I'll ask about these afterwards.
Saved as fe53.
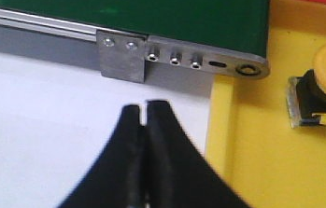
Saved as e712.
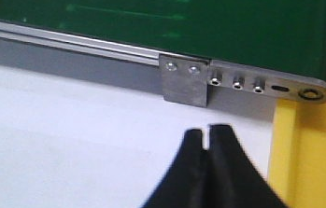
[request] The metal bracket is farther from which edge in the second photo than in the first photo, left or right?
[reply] Left
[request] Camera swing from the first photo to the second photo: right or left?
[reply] Left
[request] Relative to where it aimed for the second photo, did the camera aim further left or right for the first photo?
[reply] Right
